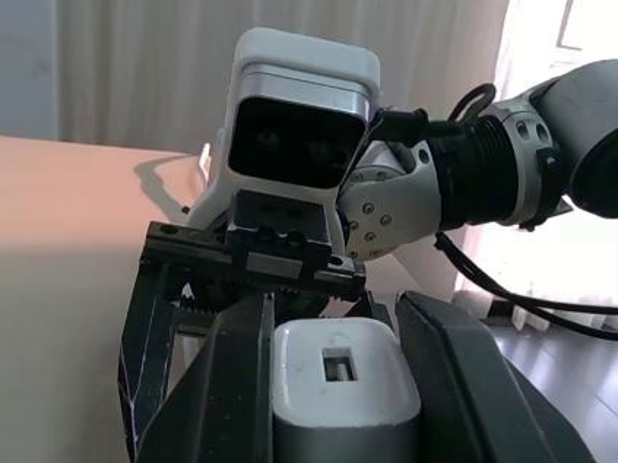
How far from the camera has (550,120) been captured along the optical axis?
0.986 ft

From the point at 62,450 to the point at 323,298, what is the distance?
0.11m

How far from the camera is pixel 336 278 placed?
0.21m

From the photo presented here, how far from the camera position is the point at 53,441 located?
0.19 meters

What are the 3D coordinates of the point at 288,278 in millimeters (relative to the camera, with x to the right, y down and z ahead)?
(-7, 17, 204)

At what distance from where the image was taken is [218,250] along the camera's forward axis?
0.20m

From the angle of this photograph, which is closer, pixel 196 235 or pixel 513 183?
pixel 196 235

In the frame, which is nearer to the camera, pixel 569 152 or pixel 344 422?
pixel 344 422

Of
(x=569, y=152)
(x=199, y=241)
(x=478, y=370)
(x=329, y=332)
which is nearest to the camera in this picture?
(x=478, y=370)

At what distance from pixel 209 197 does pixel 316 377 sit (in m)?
0.14

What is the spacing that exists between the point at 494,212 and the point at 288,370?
0.24 meters

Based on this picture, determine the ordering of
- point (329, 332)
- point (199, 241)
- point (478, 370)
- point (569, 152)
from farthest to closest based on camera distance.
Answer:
1. point (569, 152)
2. point (199, 241)
3. point (329, 332)
4. point (478, 370)

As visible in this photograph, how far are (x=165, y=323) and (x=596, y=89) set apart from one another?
0.24 metres

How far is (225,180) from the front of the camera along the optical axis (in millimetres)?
202

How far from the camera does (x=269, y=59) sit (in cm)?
17.9

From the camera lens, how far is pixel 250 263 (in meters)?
0.20

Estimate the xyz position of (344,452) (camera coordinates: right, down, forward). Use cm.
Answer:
(0.5, 3.0, 7.6)

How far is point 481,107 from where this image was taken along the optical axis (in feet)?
1.02

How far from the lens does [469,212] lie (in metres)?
0.30

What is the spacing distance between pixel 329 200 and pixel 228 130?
0.154ft

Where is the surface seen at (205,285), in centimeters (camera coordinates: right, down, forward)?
(-3.8, 2.0, 20.7)

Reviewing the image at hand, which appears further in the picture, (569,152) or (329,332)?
(569,152)

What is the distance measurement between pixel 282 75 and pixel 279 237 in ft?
0.17
